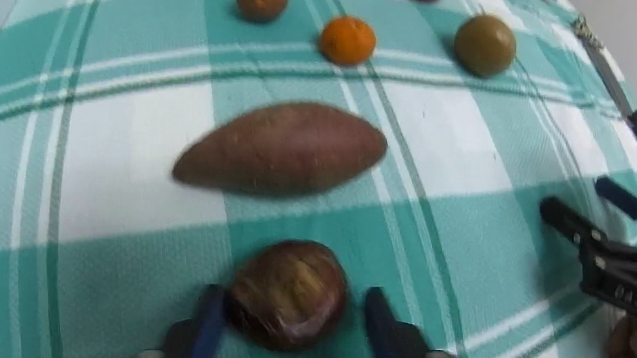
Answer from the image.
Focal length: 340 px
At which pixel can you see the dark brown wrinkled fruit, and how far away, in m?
(288,293), 0.11 metres

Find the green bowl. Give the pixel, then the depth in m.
No green bowl in view.

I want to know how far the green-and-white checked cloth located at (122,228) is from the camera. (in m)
About 0.13 metres.

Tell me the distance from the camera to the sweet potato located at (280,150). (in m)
About 0.12 metres.

